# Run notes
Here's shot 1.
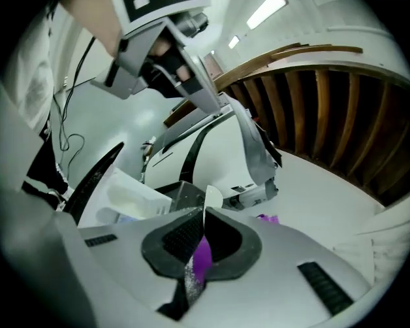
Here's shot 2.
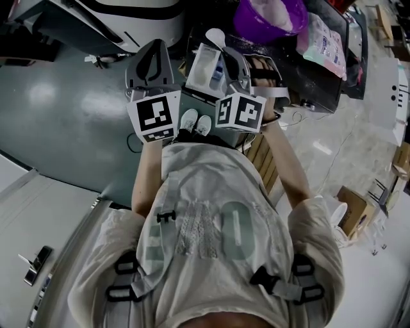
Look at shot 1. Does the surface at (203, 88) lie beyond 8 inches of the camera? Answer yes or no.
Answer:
no
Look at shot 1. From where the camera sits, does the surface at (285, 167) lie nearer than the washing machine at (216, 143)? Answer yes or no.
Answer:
no
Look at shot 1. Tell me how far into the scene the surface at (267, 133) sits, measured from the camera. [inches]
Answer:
58.5
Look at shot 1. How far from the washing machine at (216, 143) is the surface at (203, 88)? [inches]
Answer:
14.3
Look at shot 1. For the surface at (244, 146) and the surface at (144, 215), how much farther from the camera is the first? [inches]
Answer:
7.2
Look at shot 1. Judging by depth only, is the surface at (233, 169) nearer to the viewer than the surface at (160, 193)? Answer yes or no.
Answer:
no
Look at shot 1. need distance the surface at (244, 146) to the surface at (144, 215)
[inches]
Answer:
15.9
